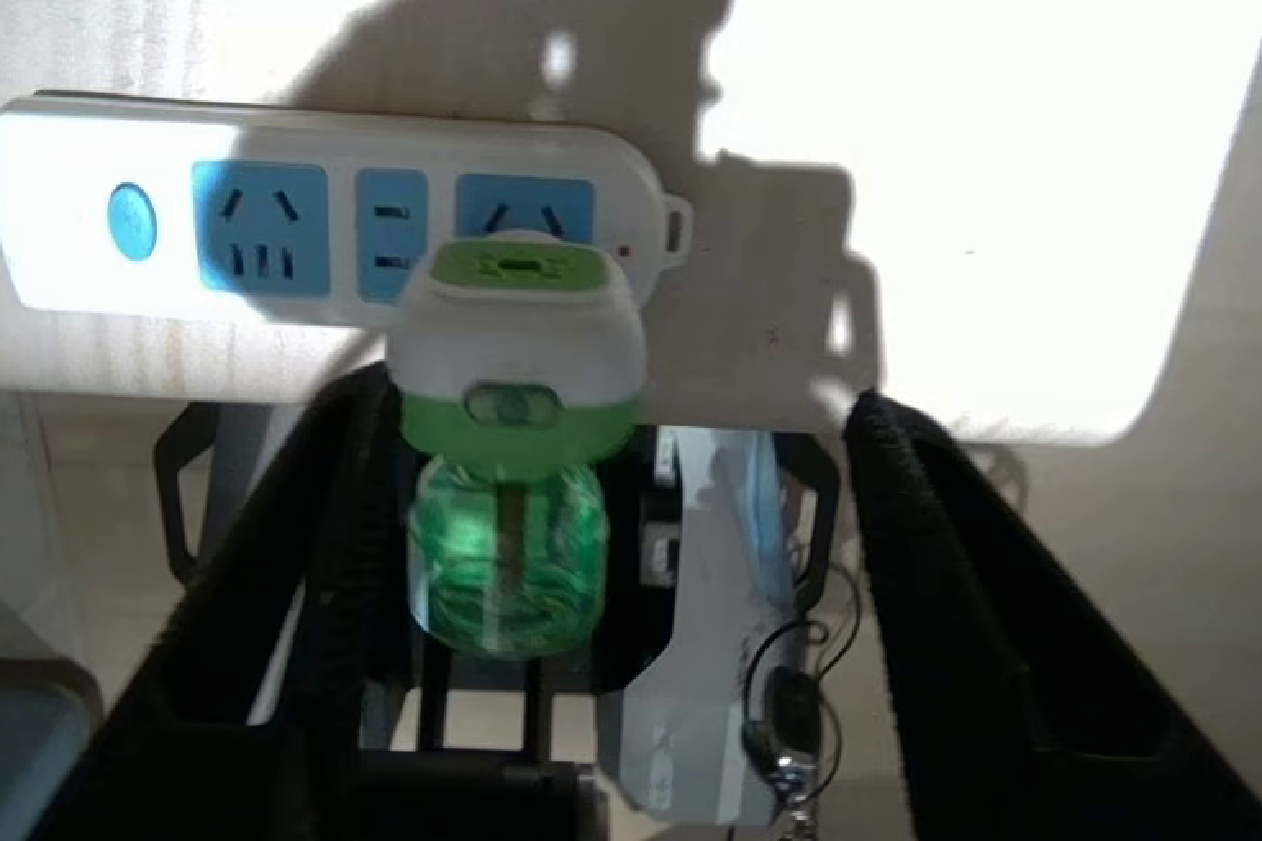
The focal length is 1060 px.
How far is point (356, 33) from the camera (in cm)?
29.9
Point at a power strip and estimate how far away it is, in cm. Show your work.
Pixel: (192, 210)
Edge pixels: (332, 324), (344, 116)
Span in pixels = √((344 − 332)² + (324 − 116)²) = 208 px
True span ≈ 5.9 cm
Depth = focal length × true span ÷ span in pixels = 1060 × 5.9 ÷ 208 = 30.1 cm
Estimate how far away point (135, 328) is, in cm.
35.7
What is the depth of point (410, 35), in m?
0.299
